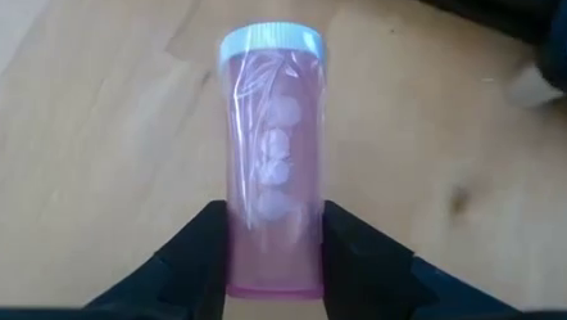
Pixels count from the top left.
1. What width must the gripper clear to close on the pink medicine bottle in millimeters?
Approximately 21 mm
2. how big is the pink medicine bottle lengthwise
Report lengths in millimeters.
Approximately 62 mm
3. How far from the camera would you say the pink medicine bottle is in millimeters?
Approximately 94 mm
